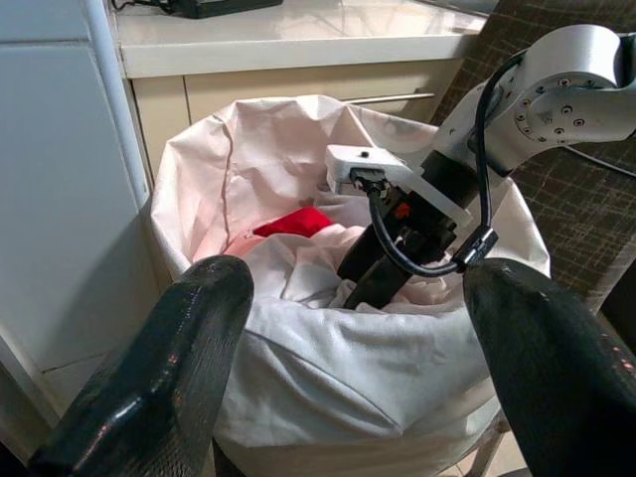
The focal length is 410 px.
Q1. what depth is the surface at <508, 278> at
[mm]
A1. 83 mm, roughly.

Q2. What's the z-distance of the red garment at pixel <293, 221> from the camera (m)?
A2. The camera is 0.471 m from the red garment at pixel <293, 221>.

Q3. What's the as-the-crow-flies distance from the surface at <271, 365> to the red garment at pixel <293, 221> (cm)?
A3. Roughly 25.6 cm.

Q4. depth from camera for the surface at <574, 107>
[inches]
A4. The surface at <574, 107> sits about 9.0 in away.

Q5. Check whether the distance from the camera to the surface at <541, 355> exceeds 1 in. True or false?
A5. true

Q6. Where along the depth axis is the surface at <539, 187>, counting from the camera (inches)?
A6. 19.7 in or so.

